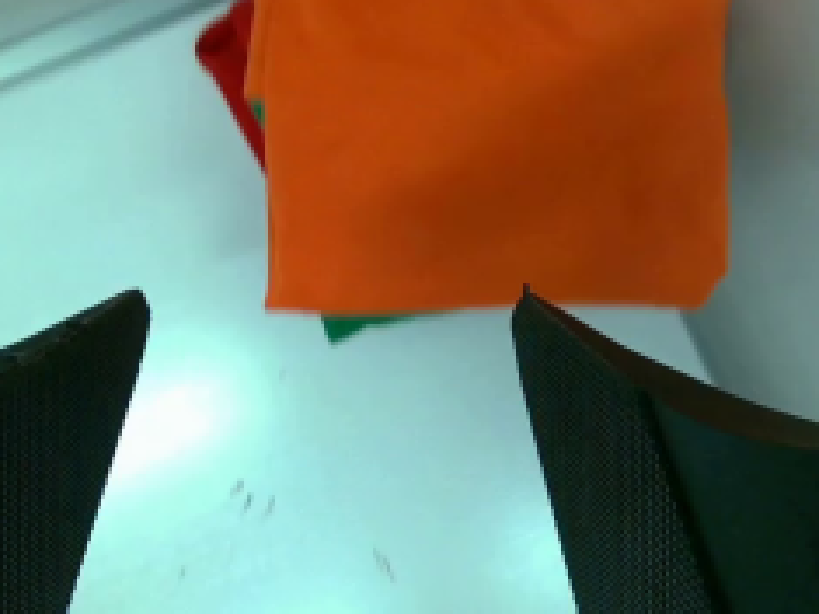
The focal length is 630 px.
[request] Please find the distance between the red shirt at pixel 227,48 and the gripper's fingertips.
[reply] 27.2 centimeters
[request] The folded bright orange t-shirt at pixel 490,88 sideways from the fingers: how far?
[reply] right: 6.5 centimeters
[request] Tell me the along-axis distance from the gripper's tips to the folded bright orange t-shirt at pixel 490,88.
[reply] 14.2 centimeters
